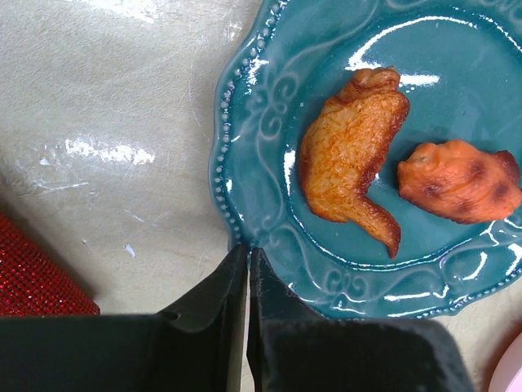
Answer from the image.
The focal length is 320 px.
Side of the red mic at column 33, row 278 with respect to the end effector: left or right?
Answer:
Left
